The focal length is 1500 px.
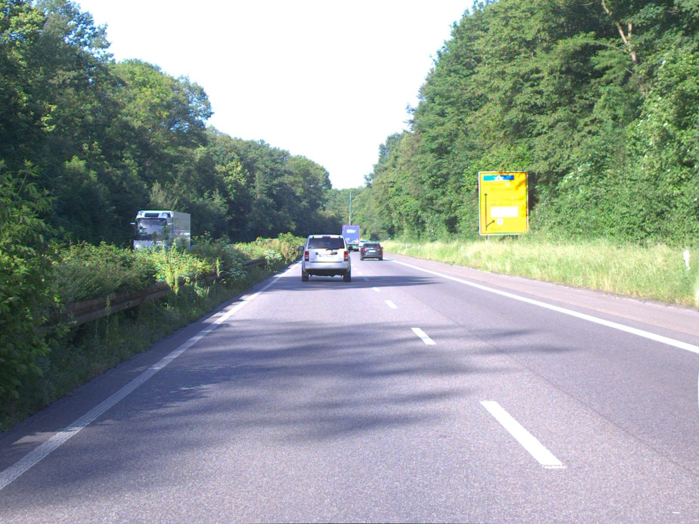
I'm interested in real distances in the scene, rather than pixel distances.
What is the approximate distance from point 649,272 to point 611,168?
94.7ft

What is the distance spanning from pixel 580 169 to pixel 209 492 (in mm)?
71461

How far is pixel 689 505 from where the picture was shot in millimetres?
8689

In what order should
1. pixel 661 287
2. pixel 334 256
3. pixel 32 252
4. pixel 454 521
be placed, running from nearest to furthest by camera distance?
pixel 454 521
pixel 32 252
pixel 661 287
pixel 334 256

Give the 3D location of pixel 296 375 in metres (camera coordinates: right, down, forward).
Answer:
(-0.59, 1.27, 16.83)

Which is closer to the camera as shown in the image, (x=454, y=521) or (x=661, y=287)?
(x=454, y=521)

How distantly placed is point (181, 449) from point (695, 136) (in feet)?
133

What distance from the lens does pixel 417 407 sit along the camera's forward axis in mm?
13791

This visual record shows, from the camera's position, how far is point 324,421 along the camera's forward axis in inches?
502

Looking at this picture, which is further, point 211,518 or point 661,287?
point 661,287

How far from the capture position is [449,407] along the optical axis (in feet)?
45.3

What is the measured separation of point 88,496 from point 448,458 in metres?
2.79

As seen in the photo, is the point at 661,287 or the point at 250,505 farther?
the point at 661,287

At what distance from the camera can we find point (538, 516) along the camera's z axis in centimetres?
833

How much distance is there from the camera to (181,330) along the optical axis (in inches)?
941

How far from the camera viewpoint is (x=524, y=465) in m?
10.3

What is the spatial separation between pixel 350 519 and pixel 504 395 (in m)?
6.63

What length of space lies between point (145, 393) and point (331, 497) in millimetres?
6324

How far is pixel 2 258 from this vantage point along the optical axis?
1225cm

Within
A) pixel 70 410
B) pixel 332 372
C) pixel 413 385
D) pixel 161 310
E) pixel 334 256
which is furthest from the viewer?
pixel 334 256

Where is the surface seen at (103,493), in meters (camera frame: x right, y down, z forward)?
(-1.46, 1.37, 8.92)

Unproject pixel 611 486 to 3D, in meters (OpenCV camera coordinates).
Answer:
(1.65, 1.40, 9.40)

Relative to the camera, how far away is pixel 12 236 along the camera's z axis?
12.8 m
